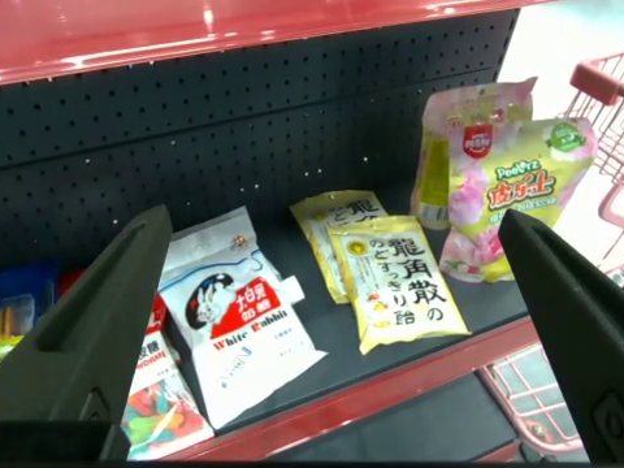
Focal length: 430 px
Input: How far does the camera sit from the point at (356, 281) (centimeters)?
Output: 52.8 centimeters
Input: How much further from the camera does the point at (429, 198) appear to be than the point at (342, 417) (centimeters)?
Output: 11.3 centimeters
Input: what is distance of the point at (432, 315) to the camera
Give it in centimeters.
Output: 50.8 centimeters
